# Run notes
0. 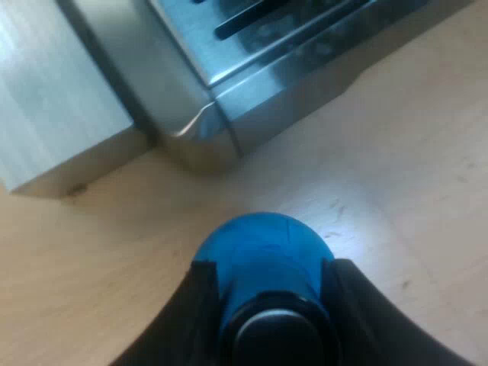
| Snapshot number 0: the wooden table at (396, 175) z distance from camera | 0.23 m |
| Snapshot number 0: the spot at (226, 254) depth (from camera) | 0.14 m |
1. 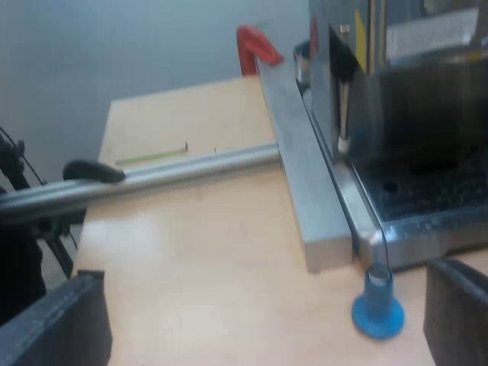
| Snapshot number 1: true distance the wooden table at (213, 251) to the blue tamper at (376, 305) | 0.21 m |
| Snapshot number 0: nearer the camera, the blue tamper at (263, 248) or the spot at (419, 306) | the blue tamper at (263, 248) |
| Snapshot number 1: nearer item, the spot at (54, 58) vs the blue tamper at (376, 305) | the blue tamper at (376, 305) |
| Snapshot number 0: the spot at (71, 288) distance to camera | 0.21 m |
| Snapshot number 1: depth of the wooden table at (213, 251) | 0.56 m |
